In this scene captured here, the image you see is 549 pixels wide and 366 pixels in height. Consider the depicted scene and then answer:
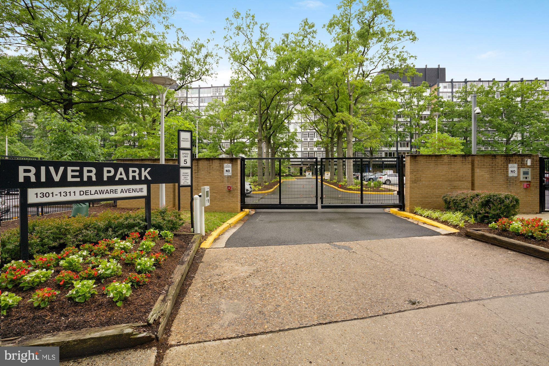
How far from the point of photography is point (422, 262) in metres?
5.46

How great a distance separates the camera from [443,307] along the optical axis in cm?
367

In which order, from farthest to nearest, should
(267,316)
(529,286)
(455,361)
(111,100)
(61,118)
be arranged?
(111,100) > (61,118) > (529,286) > (267,316) > (455,361)

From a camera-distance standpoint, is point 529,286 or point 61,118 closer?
point 529,286

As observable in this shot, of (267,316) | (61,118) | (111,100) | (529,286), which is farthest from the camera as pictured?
(111,100)

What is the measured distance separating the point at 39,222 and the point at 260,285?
192 inches

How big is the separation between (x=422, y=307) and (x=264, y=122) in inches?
928

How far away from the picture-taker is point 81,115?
37.9ft

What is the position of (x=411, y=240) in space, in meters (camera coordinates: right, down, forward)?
(3.54, 1.49, 7.19)

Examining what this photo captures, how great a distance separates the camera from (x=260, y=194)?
13.4 metres

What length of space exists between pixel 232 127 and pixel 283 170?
54.7 feet

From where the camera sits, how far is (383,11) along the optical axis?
21.0 m

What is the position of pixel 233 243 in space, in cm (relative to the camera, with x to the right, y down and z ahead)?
(-105, 152, 707)

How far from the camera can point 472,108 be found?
14211 millimetres

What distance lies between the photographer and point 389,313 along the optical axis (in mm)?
3516

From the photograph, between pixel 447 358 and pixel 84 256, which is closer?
pixel 447 358

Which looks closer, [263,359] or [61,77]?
[263,359]

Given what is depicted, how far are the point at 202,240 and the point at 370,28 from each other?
22.3m

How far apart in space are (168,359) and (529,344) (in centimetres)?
365

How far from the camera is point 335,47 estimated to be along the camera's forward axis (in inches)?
915

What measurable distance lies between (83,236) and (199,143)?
41.5 meters

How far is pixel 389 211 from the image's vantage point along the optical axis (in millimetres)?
12406

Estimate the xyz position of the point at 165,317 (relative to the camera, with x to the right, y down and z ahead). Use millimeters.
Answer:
(-1254, 1548, 3209)
